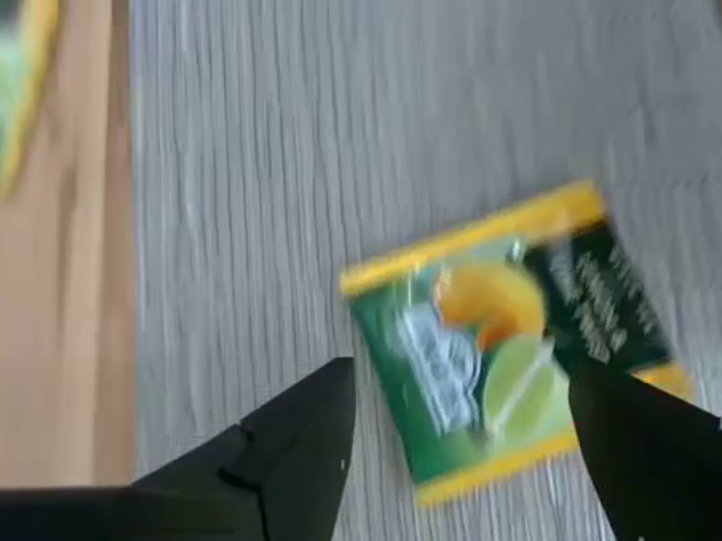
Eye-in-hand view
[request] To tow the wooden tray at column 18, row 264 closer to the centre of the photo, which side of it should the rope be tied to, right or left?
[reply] right
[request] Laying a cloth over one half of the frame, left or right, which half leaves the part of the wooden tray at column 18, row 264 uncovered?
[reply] right
